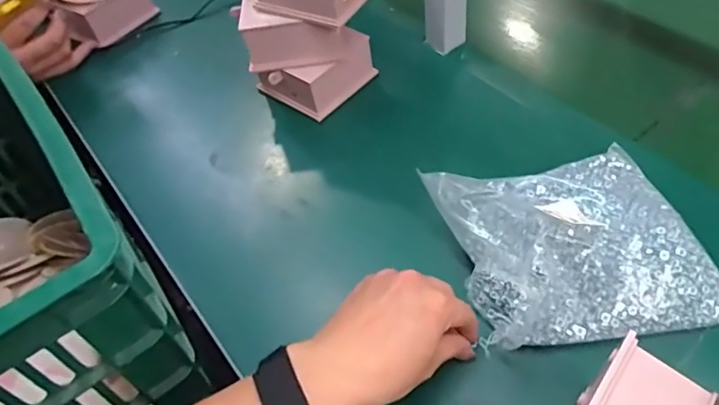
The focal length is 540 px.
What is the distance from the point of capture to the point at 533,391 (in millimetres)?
414

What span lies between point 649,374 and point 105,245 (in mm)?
336

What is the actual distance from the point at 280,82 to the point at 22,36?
0.33 metres

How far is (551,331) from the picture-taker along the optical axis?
0.42 m

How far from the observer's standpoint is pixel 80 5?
0.73 m

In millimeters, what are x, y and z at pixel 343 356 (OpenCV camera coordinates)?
(-8, 96, 353)

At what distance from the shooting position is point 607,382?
307 millimetres

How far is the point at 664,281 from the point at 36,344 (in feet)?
1.43

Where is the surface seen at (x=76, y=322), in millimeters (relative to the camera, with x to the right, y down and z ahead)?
(-174, 73, 365)

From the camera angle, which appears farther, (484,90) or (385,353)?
(484,90)

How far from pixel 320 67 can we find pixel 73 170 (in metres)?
0.28

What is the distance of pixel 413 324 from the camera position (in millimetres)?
356

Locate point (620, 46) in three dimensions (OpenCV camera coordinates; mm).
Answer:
(356, -212, 682)

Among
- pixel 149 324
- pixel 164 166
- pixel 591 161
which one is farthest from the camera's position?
pixel 164 166

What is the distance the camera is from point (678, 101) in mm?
584

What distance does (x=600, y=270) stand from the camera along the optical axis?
424 millimetres

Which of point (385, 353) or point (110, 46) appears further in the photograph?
point (110, 46)

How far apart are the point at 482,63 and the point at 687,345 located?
393mm

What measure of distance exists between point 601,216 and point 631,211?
0.03m

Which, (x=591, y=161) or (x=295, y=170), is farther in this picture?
(x=295, y=170)

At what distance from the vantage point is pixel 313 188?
0.58m

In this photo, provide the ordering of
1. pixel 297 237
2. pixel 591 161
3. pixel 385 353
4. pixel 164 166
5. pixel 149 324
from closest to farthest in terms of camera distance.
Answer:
pixel 385 353 → pixel 149 324 → pixel 591 161 → pixel 297 237 → pixel 164 166

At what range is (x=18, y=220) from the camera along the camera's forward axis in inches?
29.87
